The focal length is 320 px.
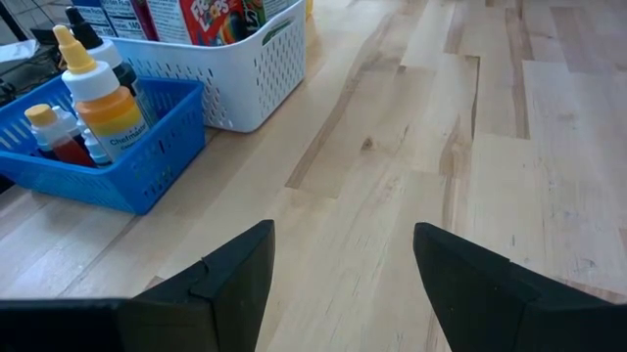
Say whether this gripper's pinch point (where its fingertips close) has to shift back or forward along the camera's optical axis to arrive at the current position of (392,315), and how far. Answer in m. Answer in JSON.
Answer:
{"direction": "forward", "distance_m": 0.060}

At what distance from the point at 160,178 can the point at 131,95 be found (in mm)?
62

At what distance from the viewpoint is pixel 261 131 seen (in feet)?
0.977

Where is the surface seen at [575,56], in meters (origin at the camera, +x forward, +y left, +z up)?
(0.356, -0.294, 0.140)

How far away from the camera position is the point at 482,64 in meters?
0.361

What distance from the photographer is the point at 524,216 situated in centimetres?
20.8

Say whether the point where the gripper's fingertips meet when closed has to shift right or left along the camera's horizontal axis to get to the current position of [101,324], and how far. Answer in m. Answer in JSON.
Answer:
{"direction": "left", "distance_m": 0.034}

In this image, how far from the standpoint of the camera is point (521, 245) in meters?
0.193

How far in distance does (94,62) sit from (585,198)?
334mm

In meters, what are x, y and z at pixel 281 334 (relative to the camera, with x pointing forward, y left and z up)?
(0.167, 0.018, -0.082)

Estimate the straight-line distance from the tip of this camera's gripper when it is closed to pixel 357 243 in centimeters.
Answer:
9.8

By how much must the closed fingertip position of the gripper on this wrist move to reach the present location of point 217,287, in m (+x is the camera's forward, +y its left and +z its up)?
(-0.048, 0.029, -0.002)

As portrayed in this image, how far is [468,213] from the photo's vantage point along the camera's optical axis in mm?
213

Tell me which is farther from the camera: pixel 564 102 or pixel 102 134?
pixel 564 102

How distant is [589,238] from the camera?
0.193 m

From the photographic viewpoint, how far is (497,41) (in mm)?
399

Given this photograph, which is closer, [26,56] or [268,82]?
[268,82]

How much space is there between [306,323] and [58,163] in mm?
185

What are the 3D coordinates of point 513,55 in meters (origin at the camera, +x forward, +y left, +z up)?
(0.370, -0.233, 0.146)

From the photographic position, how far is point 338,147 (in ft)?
0.900

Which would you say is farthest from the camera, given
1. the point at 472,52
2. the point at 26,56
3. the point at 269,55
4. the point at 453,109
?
the point at 26,56

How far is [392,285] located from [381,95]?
0.687 ft

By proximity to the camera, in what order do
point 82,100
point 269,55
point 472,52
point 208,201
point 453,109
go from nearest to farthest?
point 82,100 → point 208,201 → point 269,55 → point 453,109 → point 472,52

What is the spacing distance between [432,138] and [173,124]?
0.209m

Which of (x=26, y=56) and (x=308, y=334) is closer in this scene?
(x=308, y=334)

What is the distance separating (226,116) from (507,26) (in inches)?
15.80

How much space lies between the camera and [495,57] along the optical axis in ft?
1.213
